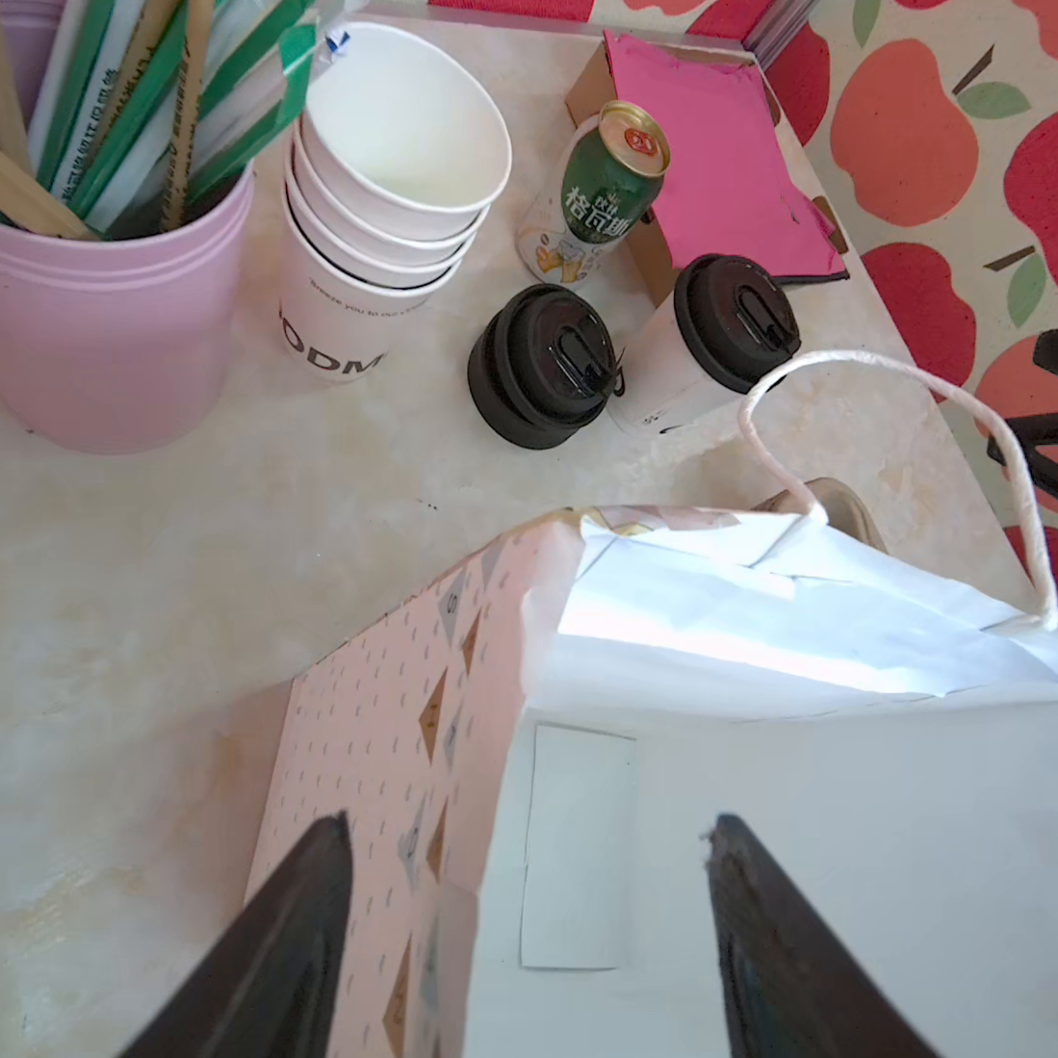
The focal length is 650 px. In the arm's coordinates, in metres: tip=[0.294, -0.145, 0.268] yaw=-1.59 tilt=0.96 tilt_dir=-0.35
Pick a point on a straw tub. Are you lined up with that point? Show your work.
Straw tub: at (88, 312)
Spot straight below the gripper: (500, 845)
Offset right in the image ≈ -0.104 m
Offset up in the image ≈ 0.147 m
Image right, in the arm's axes = (cos(yaw), sin(yaw)) = (cos(-1.59), sin(-1.59)) = (-0.019, -1.000)
Image up, in the arm's axes = (-sin(yaw), cos(yaw)) = (1.000, -0.019)
Move = offset right * image right + offset up * image up = -0.104 * (-0.019, -1.000) + 0.147 * (1.000, -0.019) = (0.149, 0.101) m
Target = tip + move = (0.294, -0.145) + (0.149, 0.101) = (0.443, -0.044) m
Length of the move = sqrt(0.149^2 + 0.101^2) = 0.180 m
Lined up (within 0.02 m)? 0.180 >= 0.02, so no
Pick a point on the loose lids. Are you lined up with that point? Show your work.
Loose lids: at (545, 377)
Spot straight below the gripper: (500, 845)
Offset right in the image ≈ 0.107 m
Offset up in the image ≈ 0.217 m
Image right, in the arm's axes = (cos(yaw), sin(yaw)) = (cos(-1.59), sin(-1.59)) = (-0.019, -1.000)
Image up, in the arm's axes = (-sin(yaw), cos(yaw)) = (1.000, -0.019)
Move = offset right * image right + offset up * image up = 0.107 * (-0.019, -1.000) + 0.217 * (1.000, -0.019) = (0.215, -0.111) m
Target = tip + move = (0.294, -0.145) + (0.215, -0.111) = (0.509, -0.256) m
Length of the move = sqrt(0.215^2 + (-0.111)^2) = 0.242 m
Lined up (within 0.02 m)? 0.242 >= 0.02, so no
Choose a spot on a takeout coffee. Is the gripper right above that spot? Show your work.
Takeout coffee: at (704, 341)
Spot straight below the gripper: (500, 845)
Offset right in the image ≈ 0.189 m
Offset up in the image ≈ 0.234 m
Image right, in the arm's axes = (cos(yaw), sin(yaw)) = (cos(-1.59), sin(-1.59)) = (-0.019, -1.000)
Image up, in the arm's axes = (-sin(yaw), cos(yaw)) = (1.000, -0.019)
Move = offset right * image right + offset up * image up = 0.189 * (-0.019, -1.000) + 0.234 * (1.000, -0.019) = (0.230, -0.193) m
Target = tip + move = (0.294, -0.145) + (0.230, -0.193) = (0.524, -0.338) m
Length of the move = sqrt(0.230^2 + (-0.193)^2) = 0.300 m
Lined up (within 0.02 m)? 0.300 >= 0.02, so no
